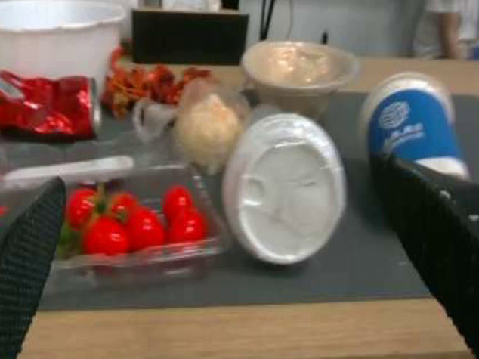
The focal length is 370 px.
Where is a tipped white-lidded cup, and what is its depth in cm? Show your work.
Position in the image: (283, 186)
Edges: (229, 161), (341, 218)
Apparent size = √((341 - 229)² + (218 - 161)²) = 126 px
Real size ≈ 8.3 cm
Distance from the camera = focal length · real size / apparent size = 370 · 8.3 / 126 = 24.4 cm
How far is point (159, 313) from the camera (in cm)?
23.7
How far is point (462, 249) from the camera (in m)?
0.080
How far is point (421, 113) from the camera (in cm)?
33.1
